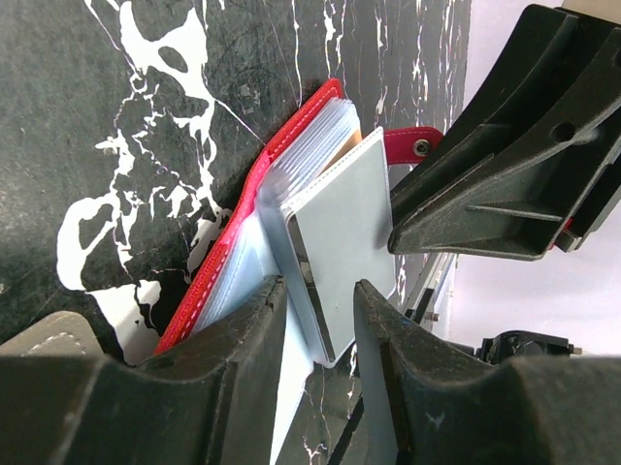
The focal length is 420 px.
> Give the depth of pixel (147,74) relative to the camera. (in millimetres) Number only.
99
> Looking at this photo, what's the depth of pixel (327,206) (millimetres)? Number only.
145
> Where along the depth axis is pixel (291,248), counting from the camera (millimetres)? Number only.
139
